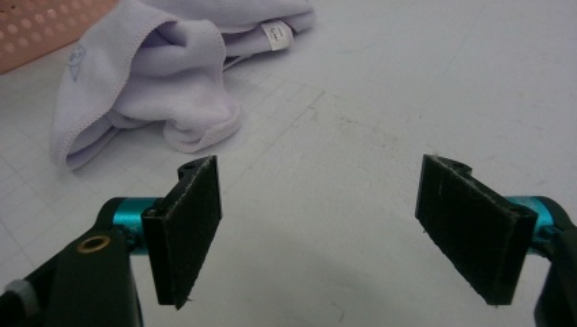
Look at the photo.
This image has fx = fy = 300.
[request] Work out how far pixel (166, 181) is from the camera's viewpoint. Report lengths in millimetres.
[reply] 196 mm
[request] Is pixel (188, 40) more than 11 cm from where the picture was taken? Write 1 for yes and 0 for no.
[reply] 1
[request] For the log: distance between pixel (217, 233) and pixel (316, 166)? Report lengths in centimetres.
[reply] 7.2 cm
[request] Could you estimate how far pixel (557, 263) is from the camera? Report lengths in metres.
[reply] 0.059 m
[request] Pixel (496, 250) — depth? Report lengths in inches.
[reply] 2.6 in
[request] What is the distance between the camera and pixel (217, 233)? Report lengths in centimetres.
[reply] 16.4 cm
